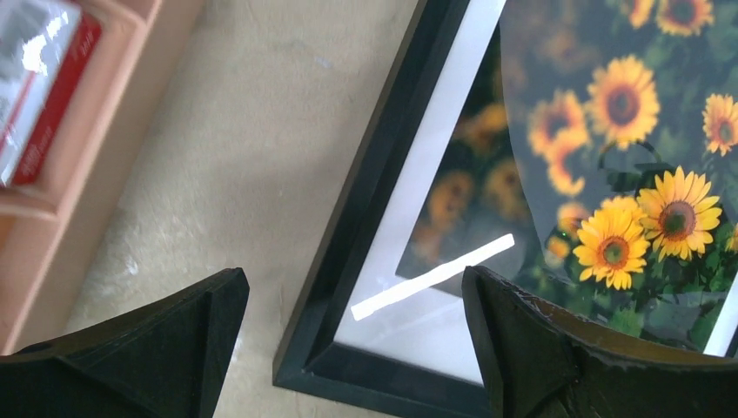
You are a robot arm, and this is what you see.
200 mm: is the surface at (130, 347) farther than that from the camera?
No
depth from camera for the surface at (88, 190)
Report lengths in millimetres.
Looks like 143 mm.
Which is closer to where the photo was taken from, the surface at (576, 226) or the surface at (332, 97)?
The surface at (332, 97) is closer.
